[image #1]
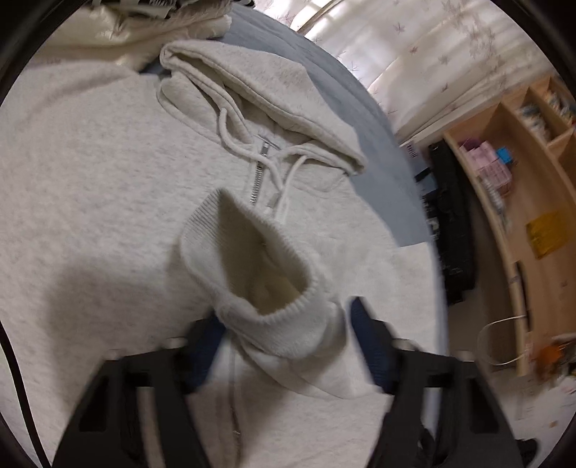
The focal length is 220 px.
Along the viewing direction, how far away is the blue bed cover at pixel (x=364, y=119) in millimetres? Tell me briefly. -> The depth is 529 mm.
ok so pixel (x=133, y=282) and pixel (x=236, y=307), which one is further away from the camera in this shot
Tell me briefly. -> Pixel (x=133, y=282) is more distant.
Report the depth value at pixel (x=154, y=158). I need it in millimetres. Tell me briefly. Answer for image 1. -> Somewhere near 131 mm.
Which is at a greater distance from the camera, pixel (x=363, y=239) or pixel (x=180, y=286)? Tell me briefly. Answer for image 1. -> I think pixel (x=363, y=239).
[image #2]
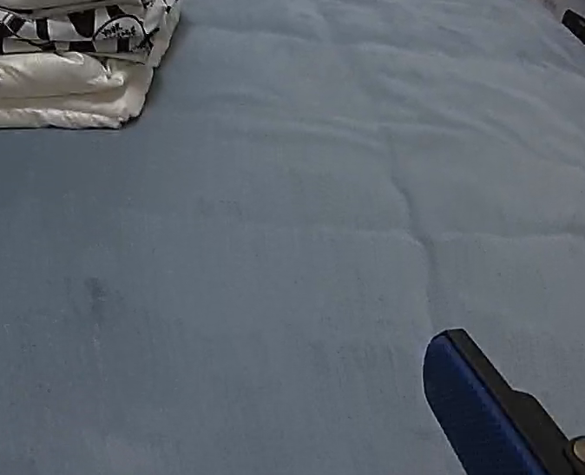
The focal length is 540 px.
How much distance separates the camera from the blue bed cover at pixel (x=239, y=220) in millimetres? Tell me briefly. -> That's 442 mm.
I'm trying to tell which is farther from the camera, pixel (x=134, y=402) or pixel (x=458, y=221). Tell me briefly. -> I think pixel (x=458, y=221).
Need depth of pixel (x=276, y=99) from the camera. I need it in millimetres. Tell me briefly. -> Roughly 576 mm from the viewpoint.
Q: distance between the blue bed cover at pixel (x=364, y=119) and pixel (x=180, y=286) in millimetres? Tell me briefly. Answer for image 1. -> Around 625 mm.
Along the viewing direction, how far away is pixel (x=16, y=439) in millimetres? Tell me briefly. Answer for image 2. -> Around 278 mm.
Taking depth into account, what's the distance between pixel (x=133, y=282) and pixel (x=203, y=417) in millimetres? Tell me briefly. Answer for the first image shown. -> I'd say 88 mm.
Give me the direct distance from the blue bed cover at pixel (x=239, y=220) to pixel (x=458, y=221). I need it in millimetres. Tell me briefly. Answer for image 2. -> It's about 202 mm.
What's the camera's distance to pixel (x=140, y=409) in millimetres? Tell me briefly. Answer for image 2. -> It's roughly 313 mm from the lens.
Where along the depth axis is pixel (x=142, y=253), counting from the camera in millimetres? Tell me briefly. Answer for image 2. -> Approximately 401 mm.
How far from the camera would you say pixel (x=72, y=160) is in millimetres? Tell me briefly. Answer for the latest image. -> It's roughly 461 mm from the lens.
